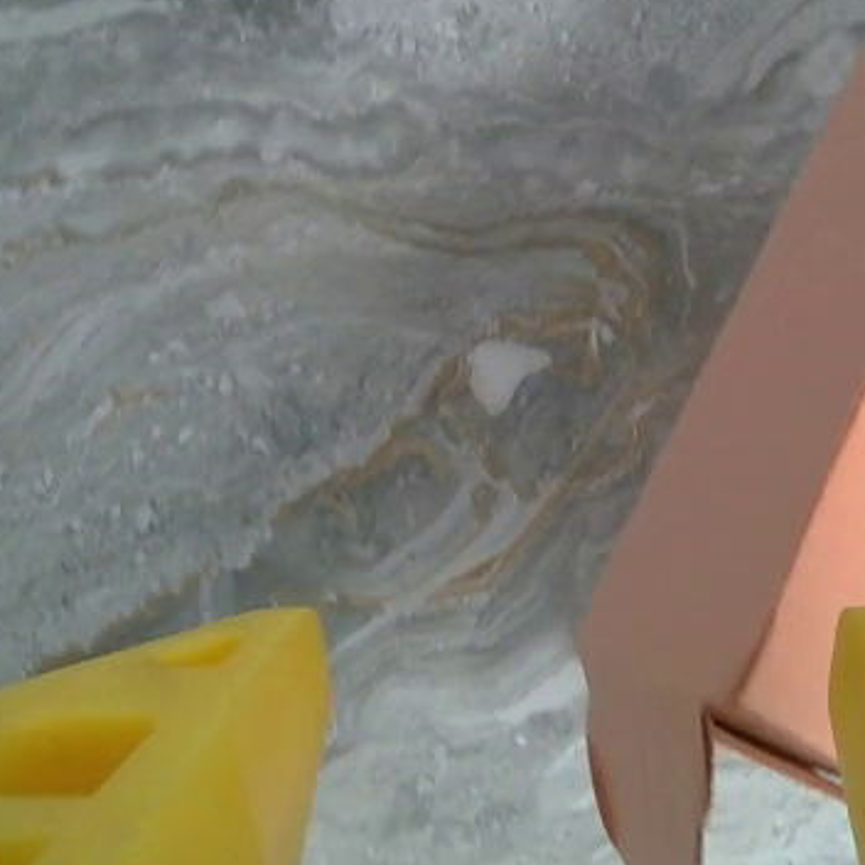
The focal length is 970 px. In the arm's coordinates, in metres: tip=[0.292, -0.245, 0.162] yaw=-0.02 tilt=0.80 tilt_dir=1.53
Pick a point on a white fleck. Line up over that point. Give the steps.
White fleck: pixel (500, 364)
Where the gripper would land: (569, 657)
Offset right in the image ≈ -0.018 m
Offset up in the image ≈ 0.073 m
Image right, in the arm's axes = (cos(yaw), sin(yaw)) = (cos(-0.02), sin(-0.02)) = (1.000, -0.020)
Image up, in the arm's axes = (-sin(yaw), cos(yaw)) = (0.020, 1.000)
Move = offset right × image right + offset up × image up = -0.018 × (1.000, -0.020) + 0.073 × (0.020, 1.000) = (-0.017, 0.073) m
Goal = tip + move = (0.292, -0.245) + (-0.017, 0.073) = (0.275, -0.172) m
Distance to move = √((-0.017)² + 0.073²) = 0.075 m
Lined up before moving (within 0.02 m)? 0.075 ≥ 0.02, so no
